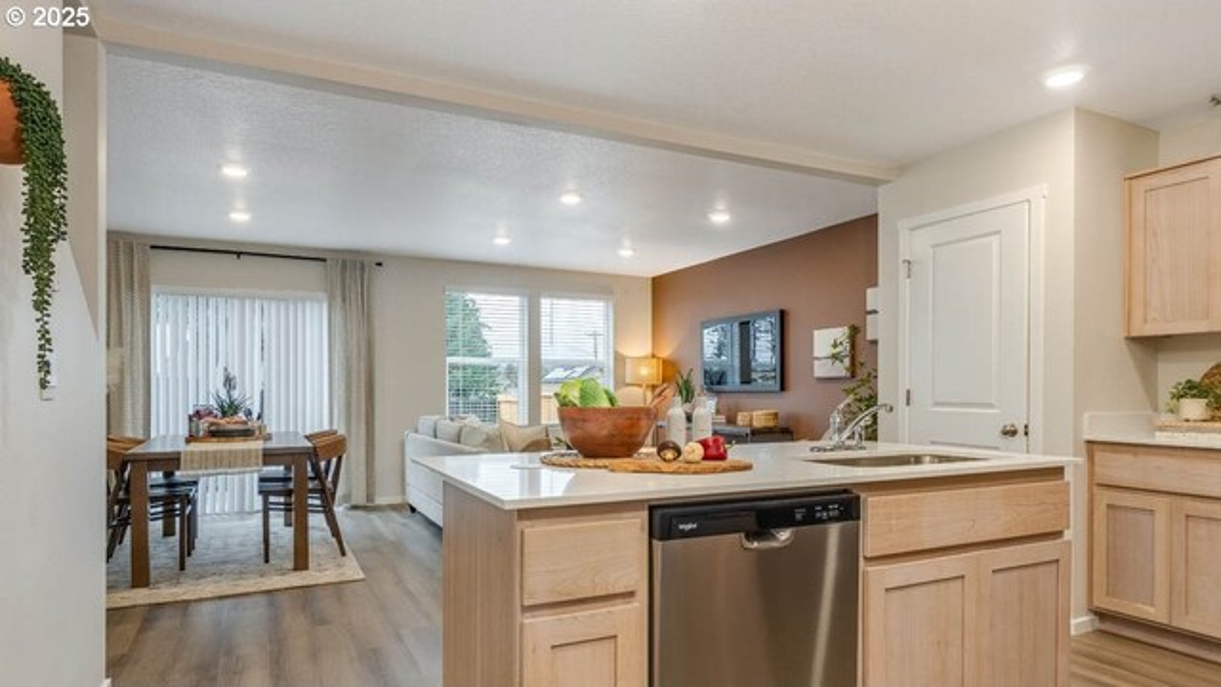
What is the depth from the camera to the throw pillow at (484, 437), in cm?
478.5
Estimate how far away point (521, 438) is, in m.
4.785
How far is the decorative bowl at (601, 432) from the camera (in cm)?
222.3
